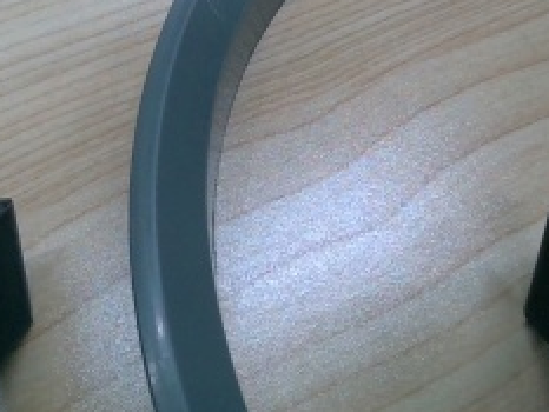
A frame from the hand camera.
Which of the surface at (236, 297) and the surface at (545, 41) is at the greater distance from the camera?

My answer is the surface at (545, 41).

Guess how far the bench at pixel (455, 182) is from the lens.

Roughly 11.1 cm from the viewpoint.

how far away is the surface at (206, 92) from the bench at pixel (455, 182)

Somewhere around 5.6 cm.

